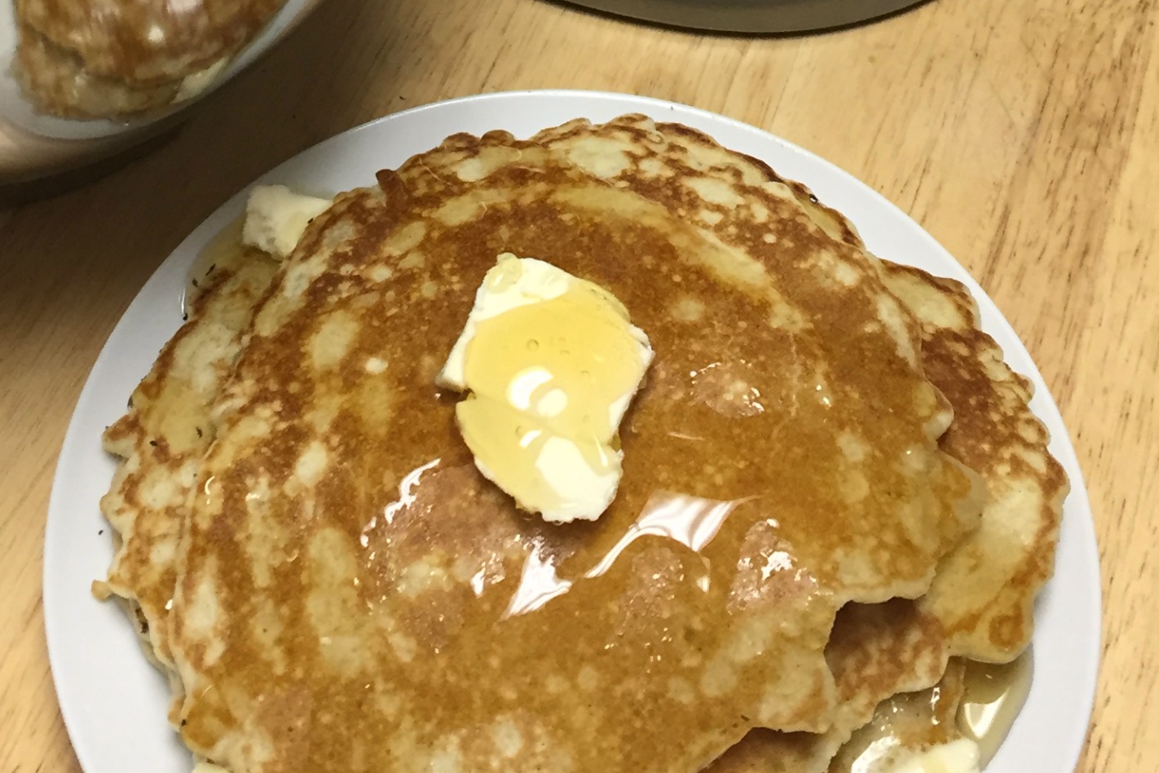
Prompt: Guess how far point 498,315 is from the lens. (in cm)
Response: I'd say 51.4 cm.

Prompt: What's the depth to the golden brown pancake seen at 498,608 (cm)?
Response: The camera is 49.2 cm from the golden brown pancake seen at 498,608.

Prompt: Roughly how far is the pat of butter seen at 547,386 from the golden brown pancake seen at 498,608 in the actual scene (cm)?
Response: About 4.6 cm, straight-line.

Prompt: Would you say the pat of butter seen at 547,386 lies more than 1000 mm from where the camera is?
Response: no

